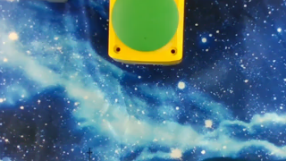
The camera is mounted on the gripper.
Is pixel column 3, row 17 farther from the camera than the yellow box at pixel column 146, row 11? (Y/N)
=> Y
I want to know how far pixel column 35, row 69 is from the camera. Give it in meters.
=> 0.453 m
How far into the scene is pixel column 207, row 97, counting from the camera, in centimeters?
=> 43.8 cm
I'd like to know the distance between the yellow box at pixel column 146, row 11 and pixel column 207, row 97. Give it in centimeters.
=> 12.9 cm
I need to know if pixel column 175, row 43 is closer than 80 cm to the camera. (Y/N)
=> Y
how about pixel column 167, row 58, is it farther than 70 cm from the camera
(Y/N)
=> N
